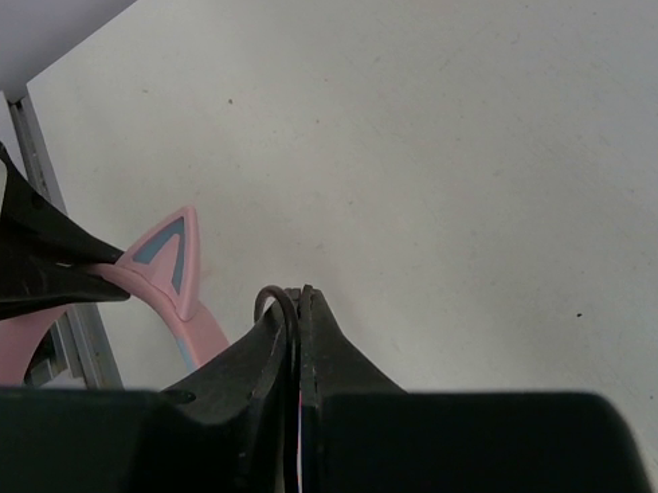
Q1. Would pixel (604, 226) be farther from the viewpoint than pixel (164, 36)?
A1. no

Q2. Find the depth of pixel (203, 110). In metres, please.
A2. 0.538

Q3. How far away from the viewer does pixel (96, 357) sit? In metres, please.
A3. 0.467

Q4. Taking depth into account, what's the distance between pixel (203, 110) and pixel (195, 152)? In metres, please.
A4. 0.050

